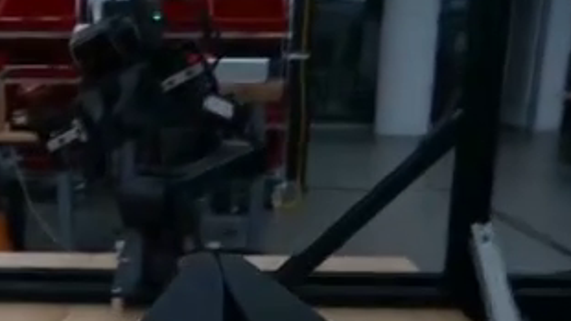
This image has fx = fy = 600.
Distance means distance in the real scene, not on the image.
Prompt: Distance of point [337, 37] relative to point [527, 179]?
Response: 161.1 cm

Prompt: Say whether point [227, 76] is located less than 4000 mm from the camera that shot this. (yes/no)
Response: yes

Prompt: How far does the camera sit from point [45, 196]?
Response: 302.5 cm

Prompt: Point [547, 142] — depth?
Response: 486.4 cm

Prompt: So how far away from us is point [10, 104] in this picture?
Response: 255.2 cm

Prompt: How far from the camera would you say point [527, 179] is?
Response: 431.6 cm

